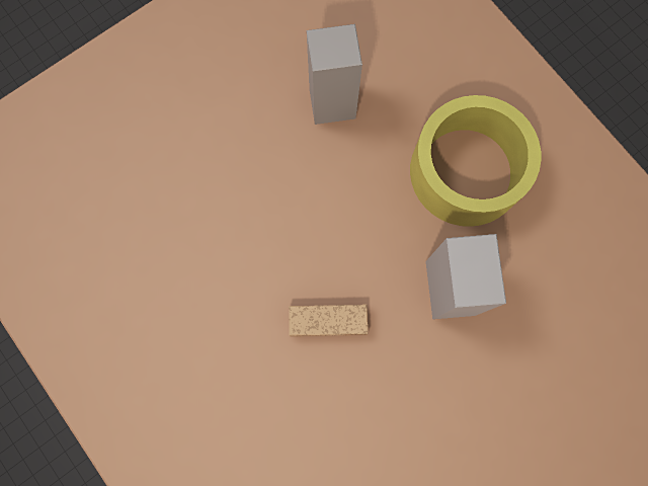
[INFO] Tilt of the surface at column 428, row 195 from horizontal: 90°
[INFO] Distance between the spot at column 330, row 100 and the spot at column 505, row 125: 14.3 cm
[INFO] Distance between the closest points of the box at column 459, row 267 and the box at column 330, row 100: 13.8 cm
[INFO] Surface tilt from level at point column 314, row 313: 0°
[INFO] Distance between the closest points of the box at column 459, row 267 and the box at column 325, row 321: 5.3 cm
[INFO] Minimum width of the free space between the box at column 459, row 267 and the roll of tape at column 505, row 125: 2.7 cm
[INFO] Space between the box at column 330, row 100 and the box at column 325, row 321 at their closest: 15.9 cm
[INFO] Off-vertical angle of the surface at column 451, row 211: 0°
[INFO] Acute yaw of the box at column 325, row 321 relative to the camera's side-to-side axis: 1°
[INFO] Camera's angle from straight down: 12°
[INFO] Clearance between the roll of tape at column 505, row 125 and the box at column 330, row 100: 5.7 cm
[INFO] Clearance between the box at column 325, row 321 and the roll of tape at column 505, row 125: 9.6 cm
